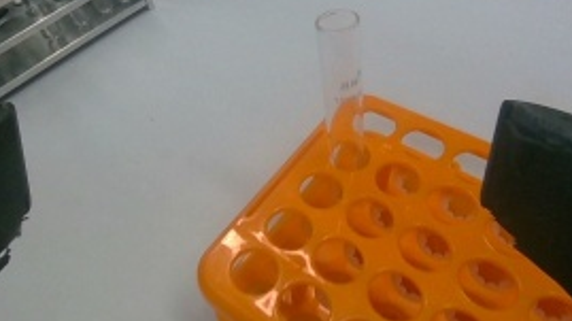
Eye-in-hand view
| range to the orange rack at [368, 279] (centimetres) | 16.6 |
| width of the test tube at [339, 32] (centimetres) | 1.3 |
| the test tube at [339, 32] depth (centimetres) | 15.9 |
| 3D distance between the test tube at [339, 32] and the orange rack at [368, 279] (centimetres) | 8.9 |
